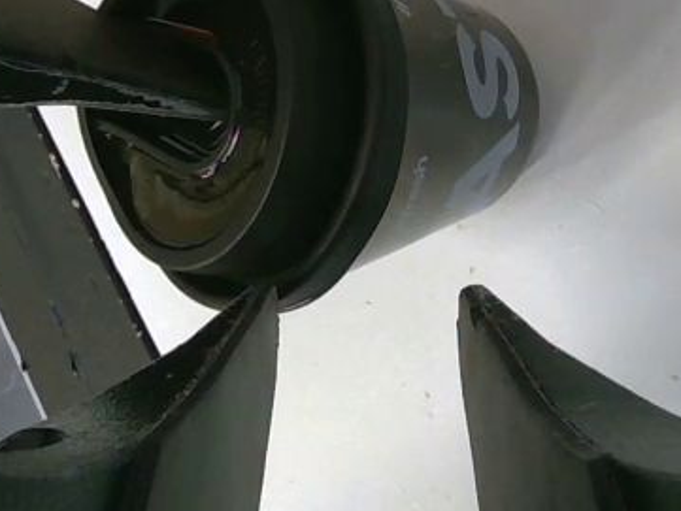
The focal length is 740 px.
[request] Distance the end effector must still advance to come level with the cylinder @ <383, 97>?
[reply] 0.9in
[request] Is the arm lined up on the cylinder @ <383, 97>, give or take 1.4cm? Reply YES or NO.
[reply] NO
